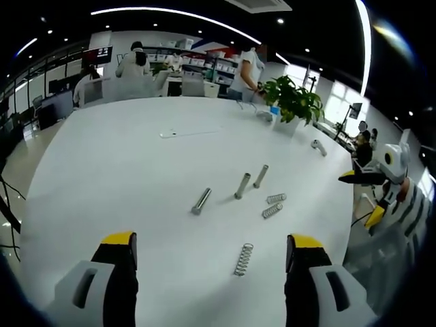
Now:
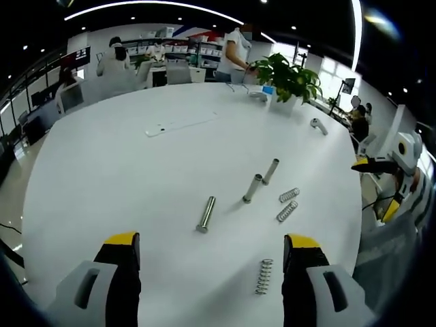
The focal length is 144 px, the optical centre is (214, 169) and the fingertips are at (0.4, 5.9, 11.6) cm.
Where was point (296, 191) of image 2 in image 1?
[283, 196]
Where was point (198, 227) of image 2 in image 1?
[193, 208]
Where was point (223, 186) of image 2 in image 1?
[219, 183]
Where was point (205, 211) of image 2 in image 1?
[201, 198]
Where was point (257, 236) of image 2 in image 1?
[242, 225]
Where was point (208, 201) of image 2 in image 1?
[204, 191]
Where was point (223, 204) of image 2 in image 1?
[217, 197]
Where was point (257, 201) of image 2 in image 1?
[247, 199]
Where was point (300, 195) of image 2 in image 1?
[287, 200]
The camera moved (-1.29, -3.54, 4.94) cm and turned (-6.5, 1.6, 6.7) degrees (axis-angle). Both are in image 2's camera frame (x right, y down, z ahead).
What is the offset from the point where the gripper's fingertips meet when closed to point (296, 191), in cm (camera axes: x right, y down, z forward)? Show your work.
In image 1: (283, 196)
Lens distortion: significant, but it mostly cancels in the depth
Corrected for the turn = (283, 196) rotated by (6.5, -1.6, -6.7) degrees = (279, 171)
Parallax in y = 171 - 191 = -20 px
Pixels from centre = 171 - 169 = 2 px
Depth = (focal length * move down - pixels from centre * move ahead) / parallax = (144 * (-3.54) - 2 * 4.94) / (-20) = (-509.76 - 9.88) / (-20) = -519.64 / (-20) = 26.0 cm
Right of the camera ≈ 16.8 cm
Down from the camera ≈ 4.3 cm
Offset = (right, down, depth) - fingertips = (16.8, 4.3, 26.0) - (0.4, 5.9, 11.6) = (16.4, -1.6, 14.4) cm
Between the fingers? no
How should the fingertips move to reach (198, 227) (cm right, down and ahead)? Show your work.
In image 1: (193, 208)
Lens distortion: small
Corrected for the turn = (193, 208) rotated by (6.5, -1.6, -6.7) degrees = (193, 193)
Parallax in y = 193 - 227 = -34 px
Pixels from centre = 193 - 169 = 24 px
Depth = (focal length * move down - pixels from centre * move ahead) / parallax = (144 * (-3.54) - 24 * 4.94) / (-34) = (-509.76 - 118.56) / (-34) = -628.32 / (-34) = 18.5 cm
Right of the camera ≈ -2.2 cm
Down from the camera ≈ 7.8 cm
Offset = (right, down, depth) - fingertips = (-2.2, 7.8, 18.5) - (0.4, 5.9, 11.6) = (-2.6, 1.9, 6.9) cm
Between the fingers? no
